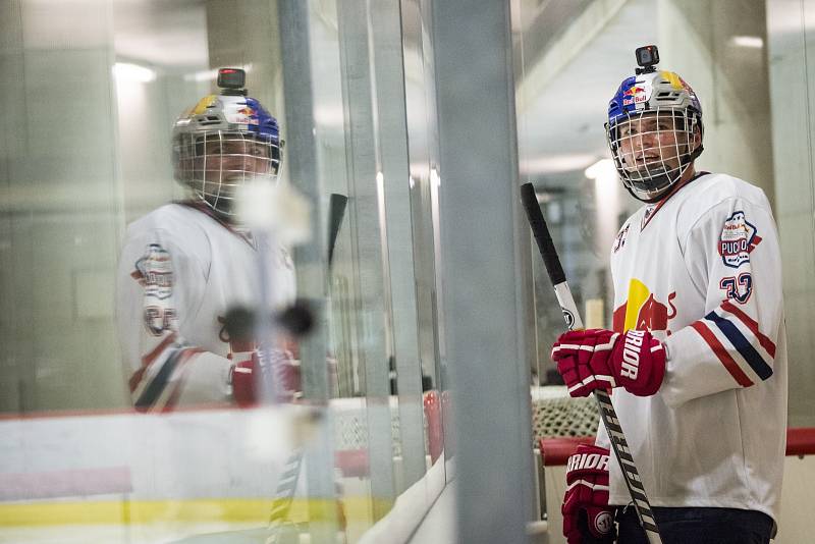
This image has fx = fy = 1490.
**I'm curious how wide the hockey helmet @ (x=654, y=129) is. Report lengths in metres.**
0.27 m.

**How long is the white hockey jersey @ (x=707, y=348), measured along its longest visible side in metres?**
0.82 m.

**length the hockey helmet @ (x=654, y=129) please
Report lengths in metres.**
0.43 m.

